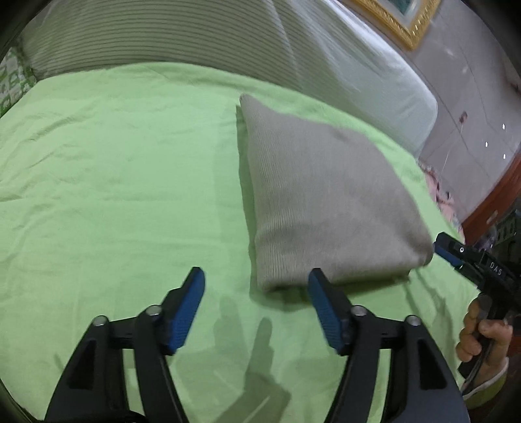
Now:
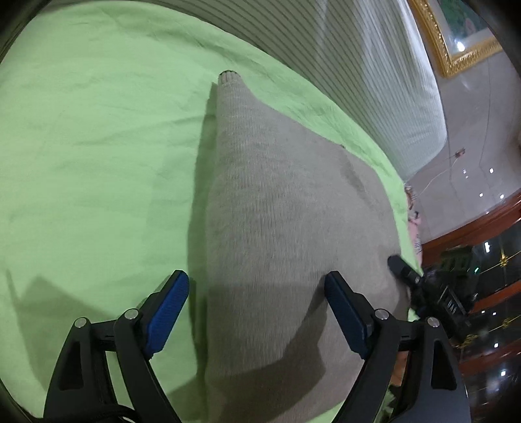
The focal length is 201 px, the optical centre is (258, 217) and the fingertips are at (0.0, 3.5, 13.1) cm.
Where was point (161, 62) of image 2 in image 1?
[202, 97]
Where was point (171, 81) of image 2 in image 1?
[211, 106]
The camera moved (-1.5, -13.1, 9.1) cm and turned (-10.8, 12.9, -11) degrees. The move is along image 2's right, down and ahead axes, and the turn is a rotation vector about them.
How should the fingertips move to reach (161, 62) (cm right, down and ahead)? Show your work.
In image 1: (202, 97)
Lens distortion: large, but it has little effect on this depth
Corrected for the turn = (202, 97) rotated by (10.8, -12.9, 11) degrees = (171, 7)
Parallax in y = 7 − 62 = -55 px
Pixels from centre = 7 − 217 = -210 px
Depth = (focal length × move down − pixels from centre × move ahead) / parallax = (201 × (-13.1) − (-210) × 9.1) / (-55) = (-2633.1 − (-1911)) / (-55) = -722.1 / (-55) = 13.1 cm
Right of the camera ≈ -9.2 cm
Down from the camera ≈ -14.8 cm
From the fingertips = (right, down, depth) − fingertips = (-9.2, -14.8, 13.1) − (0.0, 3.5, 13.1) = (-9.2, -18.3, 0.0) cm
Between the fingers? no
